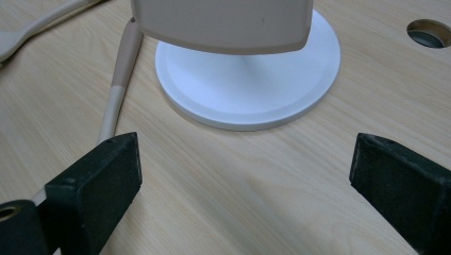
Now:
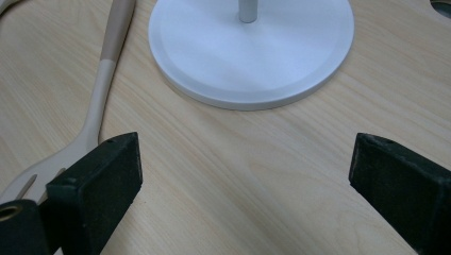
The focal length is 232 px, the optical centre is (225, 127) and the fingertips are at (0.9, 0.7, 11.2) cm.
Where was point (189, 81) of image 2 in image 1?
[192, 104]
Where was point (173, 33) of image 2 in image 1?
[178, 61]
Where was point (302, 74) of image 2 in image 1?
[295, 98]
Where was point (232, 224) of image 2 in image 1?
[233, 237]
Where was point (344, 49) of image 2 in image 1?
[332, 74]
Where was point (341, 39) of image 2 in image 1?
[329, 66]
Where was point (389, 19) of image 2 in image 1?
[372, 47]
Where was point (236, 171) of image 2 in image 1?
[237, 187]
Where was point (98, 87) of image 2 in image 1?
[109, 111]
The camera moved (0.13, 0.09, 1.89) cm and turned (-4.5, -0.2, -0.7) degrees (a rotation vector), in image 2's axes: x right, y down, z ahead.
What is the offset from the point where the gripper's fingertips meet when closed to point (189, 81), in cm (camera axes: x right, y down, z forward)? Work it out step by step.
Match in image 1: (192, 104)
Lens distortion: small
Without the rotation = (192, 104) rotated by (4.5, 0.2, 0.7) degrees = (193, 85)
Parallax in x = 193 - 189 = 4 px, too small to triangulate
Depth ≈ 21.2 cm
Right of the camera = (x - centre x) * depth / focal length = (189 - 225) * 21.2 / 232 = -3.3 cm
Down from the camera = (y - centre y) * depth / focal length = (81 - 127) * 21.2 / 232 = -4.2 cm
Offset = (right, down, depth) - fingertips = (-3.3, -4.2, 21.2) - (0.9, 0.7, 11.2) = (-4.2, -4.9, 10.0) cm
If I closed now, would that point be between the fingertips? no
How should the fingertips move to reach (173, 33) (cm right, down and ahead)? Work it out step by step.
Match in image 1: (178, 61)
Lens distortion: small
Without the rotation = (178, 61) rotated by (4.5, 0.2, 0.7) degrees = (179, 40)
Parallax in y = 40 - 33 = 7 px, too small to triangulate
Depth ≈ 23.9 cm
Right of the camera = (x - centre x) * depth / focal length = (173 - 225) * 23.9 / 232 = -5.4 cm
Down from the camera = (y - centre y) * depth / focal length = (33 - 127) * 23.9 / 232 = -9.7 cm
Offset = (right, down, depth) - fingertips = (-5.4, -9.7, 23.9) - (0.9, 0.7, 11.2) = (-6.3, -10.4, 12.7) cm
If I closed now, would that point be between the fingertips? no
